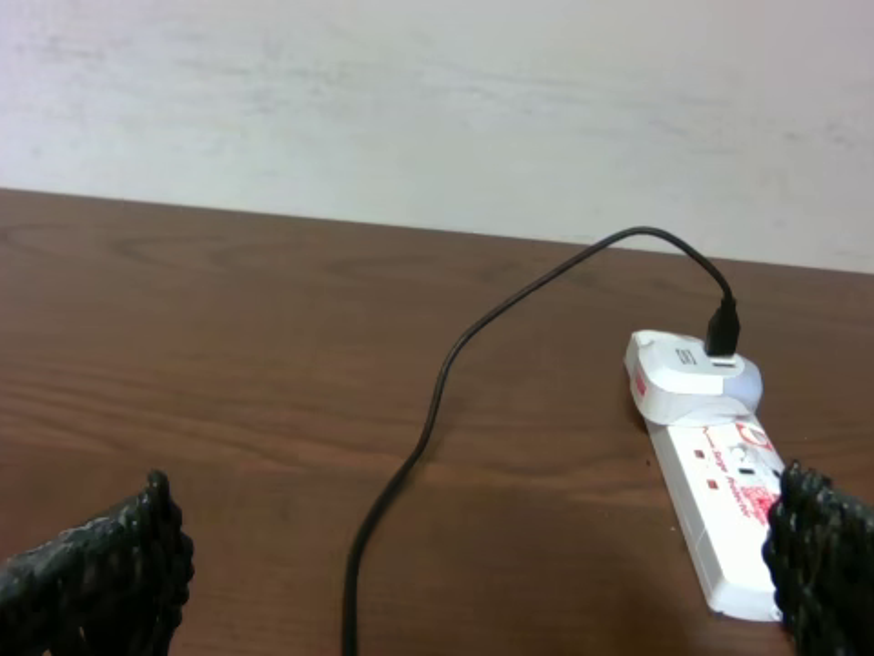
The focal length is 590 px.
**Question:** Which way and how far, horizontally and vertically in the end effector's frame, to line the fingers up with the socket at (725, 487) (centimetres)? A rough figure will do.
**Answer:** 13 to the right / 13 down

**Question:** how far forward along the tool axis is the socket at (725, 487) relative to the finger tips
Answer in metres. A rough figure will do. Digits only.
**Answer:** 0.17

